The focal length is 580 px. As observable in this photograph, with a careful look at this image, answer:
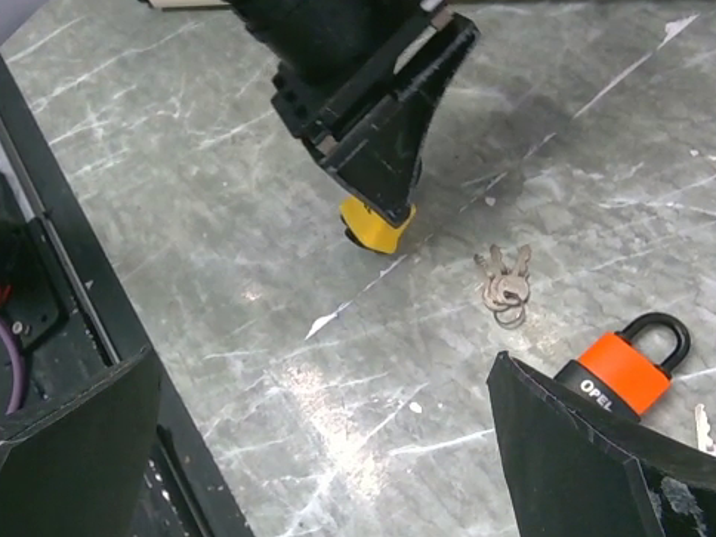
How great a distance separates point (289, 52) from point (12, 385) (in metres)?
0.367

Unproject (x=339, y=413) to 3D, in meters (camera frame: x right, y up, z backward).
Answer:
(-0.012, -0.094, -0.372)

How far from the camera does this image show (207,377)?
1.353ft

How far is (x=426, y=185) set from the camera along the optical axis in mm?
406

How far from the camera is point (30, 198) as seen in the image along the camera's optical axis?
536 millimetres

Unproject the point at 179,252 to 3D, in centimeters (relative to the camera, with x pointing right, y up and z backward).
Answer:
(-14.1, 1.3, -45.8)

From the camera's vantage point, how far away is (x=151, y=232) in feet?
1.553

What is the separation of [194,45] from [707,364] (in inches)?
18.58

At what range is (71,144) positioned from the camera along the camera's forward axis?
54.2 centimetres

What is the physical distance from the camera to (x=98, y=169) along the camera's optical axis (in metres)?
0.519

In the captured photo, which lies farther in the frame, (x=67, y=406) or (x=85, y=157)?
(x=85, y=157)

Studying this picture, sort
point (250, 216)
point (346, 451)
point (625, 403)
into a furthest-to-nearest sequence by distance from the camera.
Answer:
point (250, 216) → point (346, 451) → point (625, 403)

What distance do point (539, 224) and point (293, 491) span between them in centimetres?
23.1

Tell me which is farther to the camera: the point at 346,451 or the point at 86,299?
the point at 86,299

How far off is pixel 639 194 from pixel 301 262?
0.735ft

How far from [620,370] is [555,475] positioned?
0.758 ft

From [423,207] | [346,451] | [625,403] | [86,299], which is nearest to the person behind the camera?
[625,403]

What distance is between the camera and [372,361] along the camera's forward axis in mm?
377

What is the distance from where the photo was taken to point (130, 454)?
0.126 m

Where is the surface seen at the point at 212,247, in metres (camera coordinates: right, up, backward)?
(-0.113, 0.016, -0.449)

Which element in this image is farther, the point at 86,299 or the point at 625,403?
the point at 86,299

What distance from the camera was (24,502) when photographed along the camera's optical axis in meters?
0.084

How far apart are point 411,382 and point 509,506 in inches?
3.59
